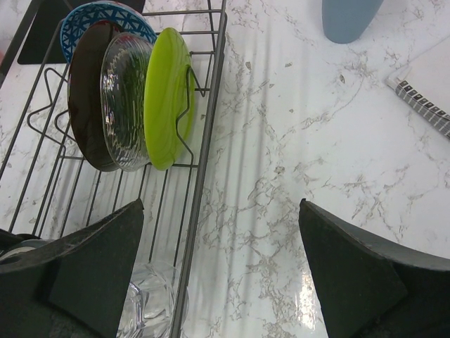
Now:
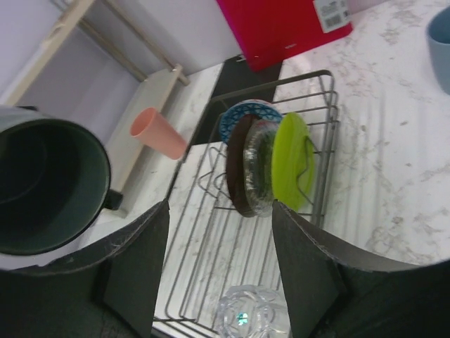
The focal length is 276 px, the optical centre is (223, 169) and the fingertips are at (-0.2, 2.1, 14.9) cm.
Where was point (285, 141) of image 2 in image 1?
[161, 69]
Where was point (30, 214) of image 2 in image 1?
out of view
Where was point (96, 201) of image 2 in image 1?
out of view
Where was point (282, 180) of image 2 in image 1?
[157, 123]
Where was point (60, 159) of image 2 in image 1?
out of view
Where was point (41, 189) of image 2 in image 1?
out of view
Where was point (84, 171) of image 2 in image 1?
out of view
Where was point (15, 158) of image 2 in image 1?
out of view
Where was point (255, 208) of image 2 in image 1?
[120, 160]
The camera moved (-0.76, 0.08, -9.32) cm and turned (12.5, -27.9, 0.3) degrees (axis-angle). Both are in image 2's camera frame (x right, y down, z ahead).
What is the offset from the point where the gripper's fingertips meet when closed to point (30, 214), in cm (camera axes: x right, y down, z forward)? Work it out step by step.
In image 1: out of view, so can't triangulate
Depth ≈ 20.8 cm
Right of the camera ≈ -14.8 cm
Down from the camera ≈ 3.4 cm
From the fingertips = (right, down, depth) - fingertips = (-14.8, 3.4, 20.8) - (-0.2, 2.1, 14.9) = (-14.6, 1.3, 5.9) cm
Is that point where the fingertips would close? no
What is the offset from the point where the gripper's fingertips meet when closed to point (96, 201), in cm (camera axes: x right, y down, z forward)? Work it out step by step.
In image 1: out of view, so can't triangulate
Depth ≈ 20.5 cm
Right of the camera = (x - centre x) × depth / focal length = (96 - 223) × 20.5 / 276 = -9.4 cm
Down from the camera = (y - centre y) × depth / focal length = (201 - 169) × 20.5 / 276 = 2.4 cm
From the fingertips = (right, down, depth) - fingertips = (-9.4, 2.4, 20.5) - (-0.2, 2.1, 14.9) = (-9.2, 0.3, 5.6) cm
Is that point where the fingertips would close? no
